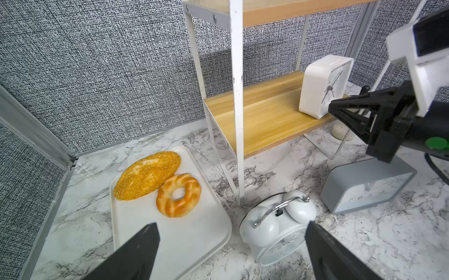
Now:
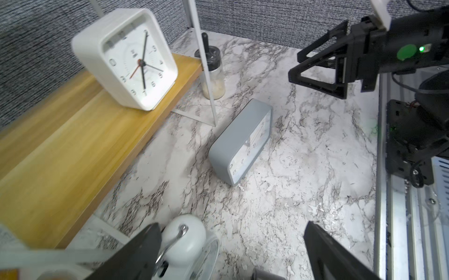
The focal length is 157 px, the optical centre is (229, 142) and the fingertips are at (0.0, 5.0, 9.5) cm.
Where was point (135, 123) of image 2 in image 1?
[299, 120]
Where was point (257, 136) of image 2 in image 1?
[377, 189]
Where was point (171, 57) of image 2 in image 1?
[344, 91]
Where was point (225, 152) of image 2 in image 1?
[344, 179]
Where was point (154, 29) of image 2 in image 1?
[346, 71]
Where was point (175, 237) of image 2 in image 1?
[301, 198]
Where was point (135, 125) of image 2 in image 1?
[299, 121]
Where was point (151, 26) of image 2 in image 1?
[346, 69]
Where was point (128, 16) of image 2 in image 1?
[342, 60]
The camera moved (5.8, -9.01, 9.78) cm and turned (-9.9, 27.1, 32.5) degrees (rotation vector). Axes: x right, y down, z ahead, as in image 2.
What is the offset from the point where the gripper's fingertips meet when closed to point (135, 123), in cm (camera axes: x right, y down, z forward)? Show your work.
Match in image 1: (299, 120)
Lens distortion: small
Corrected for the turn = (299, 120) rotated by (9.9, -27.1, -32.5) degrees = (196, 81)
Shift in x = 196 − 135 = 61 px
Pixels from centre = 196 − 229 = -33 px
Depth = (focal length × move right − pixels from centre × move ahead) ÷ shift = (157 × 5.8 − (-33) × 9.78) ÷ 61 = (910.6 − (-322.74)) ÷ 61 = 1233.34 ÷ 61 = 20.2 cm
Right of the camera ≈ -12.1 cm
Down from the camera ≈ -2.2 cm
Offset = (right, down, depth) − fingertips = (-12.1, -2.2, 20.2) − (0.0, 5.0, 9.5) = (-12.1, -7.2, 10.7) cm
Is that point where the fingertips would close? no
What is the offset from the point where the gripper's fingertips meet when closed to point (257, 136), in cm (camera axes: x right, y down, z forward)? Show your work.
Match in image 1: (377, 189)
Lens distortion: small, but non-square pixels can throw off triangulation
Estimated depth ≈ 29.0 cm
Right of the camera ≈ 5.2 cm
Down from the camera ≈ -0.9 cm
Offset = (right, down, depth) − fingertips = (5.2, -0.9, 29.0) − (0.0, 5.0, 9.5) = (5.2, -5.9, 19.5) cm
Is that point where the fingertips would close? no
